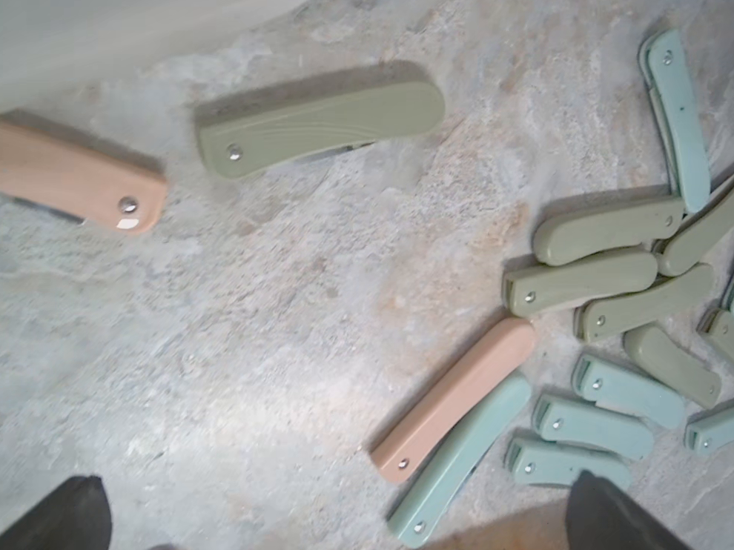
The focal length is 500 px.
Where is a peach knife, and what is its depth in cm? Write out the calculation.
Location: (457, 401)
Edges: (381, 475), (527, 320)
Size in the image = sqrt((527 - 381)^2 + (475 - 320)^2) = 213 px
Physical size: about 9.5 cm
Distance from the camera = focal length * physical size / size in the image = 500 * 9.5 / 213 = 22.3 cm
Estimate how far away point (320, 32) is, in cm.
18.6
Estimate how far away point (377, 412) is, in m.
0.228
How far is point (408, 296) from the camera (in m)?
0.223
